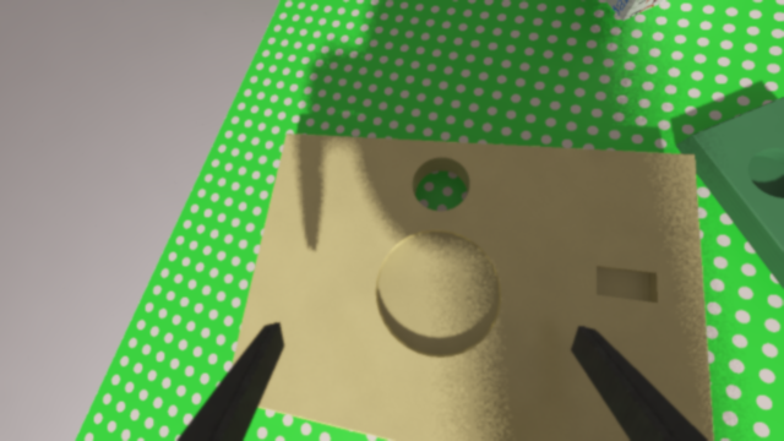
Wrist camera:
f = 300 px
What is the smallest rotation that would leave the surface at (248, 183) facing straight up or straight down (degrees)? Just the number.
0

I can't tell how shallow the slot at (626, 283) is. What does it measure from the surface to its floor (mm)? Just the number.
4

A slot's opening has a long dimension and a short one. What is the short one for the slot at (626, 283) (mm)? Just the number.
11

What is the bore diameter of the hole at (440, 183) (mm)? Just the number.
25

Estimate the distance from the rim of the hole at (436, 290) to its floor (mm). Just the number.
5

